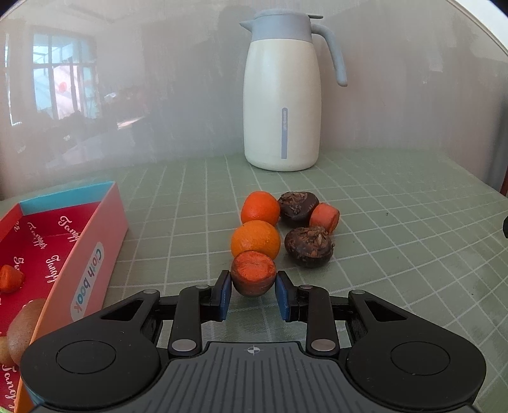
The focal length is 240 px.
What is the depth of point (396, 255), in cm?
19.8
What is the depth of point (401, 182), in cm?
34.0
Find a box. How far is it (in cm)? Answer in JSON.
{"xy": [64, 238], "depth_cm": 22.4}
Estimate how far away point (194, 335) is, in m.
0.065
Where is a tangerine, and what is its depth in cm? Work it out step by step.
Position in the image: (260, 205)
Endpoints: (242, 206), (280, 209)
Apparent size = sqrt((280 - 242)**2 + (209 - 206)**2) = 38 px
Real size ~ 3.6 cm
Distance = focal length * real size / apparent size = 240 * 3.6 / 38 = 22.7 cm
